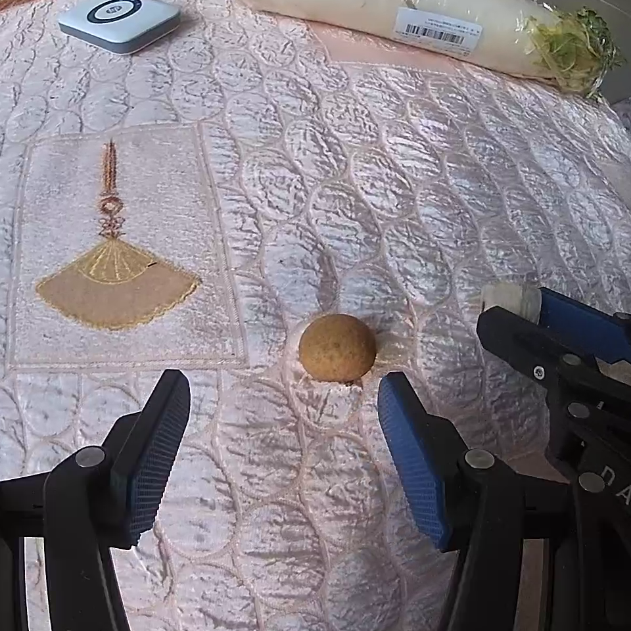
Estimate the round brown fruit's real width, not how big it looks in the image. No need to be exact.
0.03 metres
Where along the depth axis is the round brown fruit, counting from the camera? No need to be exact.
0.14 metres
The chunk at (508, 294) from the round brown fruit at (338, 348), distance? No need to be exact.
0.08 metres
